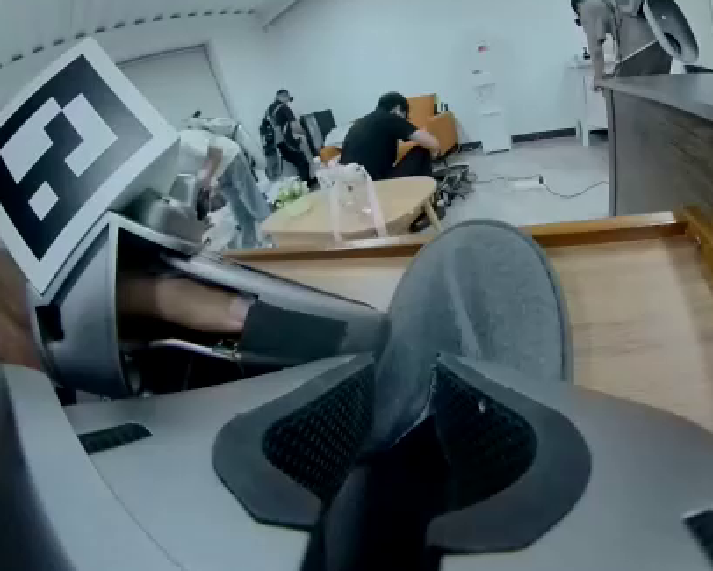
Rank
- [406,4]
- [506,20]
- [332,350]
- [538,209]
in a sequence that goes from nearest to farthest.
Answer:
[332,350]
[538,209]
[506,20]
[406,4]

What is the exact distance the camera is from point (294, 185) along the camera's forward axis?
4.045 ft

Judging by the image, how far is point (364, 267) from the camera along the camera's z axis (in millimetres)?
244

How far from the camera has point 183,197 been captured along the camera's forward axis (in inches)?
4.69

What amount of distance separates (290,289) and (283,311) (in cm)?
1.1

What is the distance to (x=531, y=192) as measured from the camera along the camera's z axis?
1444 mm

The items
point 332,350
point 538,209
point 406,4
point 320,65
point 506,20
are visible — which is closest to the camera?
point 332,350

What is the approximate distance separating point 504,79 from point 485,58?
36.0cm

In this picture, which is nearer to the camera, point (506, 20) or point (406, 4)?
point (506, 20)

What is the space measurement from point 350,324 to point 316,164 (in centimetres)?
124.0

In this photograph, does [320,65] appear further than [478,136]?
Yes

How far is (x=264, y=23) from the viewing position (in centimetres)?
279.9

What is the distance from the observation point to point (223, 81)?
2.85 meters

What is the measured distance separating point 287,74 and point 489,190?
145.12 inches

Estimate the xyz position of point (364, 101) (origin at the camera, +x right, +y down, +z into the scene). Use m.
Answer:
(0.029, -2.423, 3.001)

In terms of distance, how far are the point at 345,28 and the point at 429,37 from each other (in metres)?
1.18

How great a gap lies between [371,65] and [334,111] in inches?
36.37

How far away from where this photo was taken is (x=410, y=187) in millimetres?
1019

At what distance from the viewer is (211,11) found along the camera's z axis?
7.370ft

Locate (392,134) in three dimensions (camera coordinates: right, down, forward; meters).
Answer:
(0.190, -0.874, 1.372)

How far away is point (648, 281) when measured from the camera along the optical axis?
0.327 feet

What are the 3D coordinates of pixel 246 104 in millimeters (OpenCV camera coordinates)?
(-1653, -2436, 3143)

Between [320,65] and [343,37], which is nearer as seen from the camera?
[343,37]
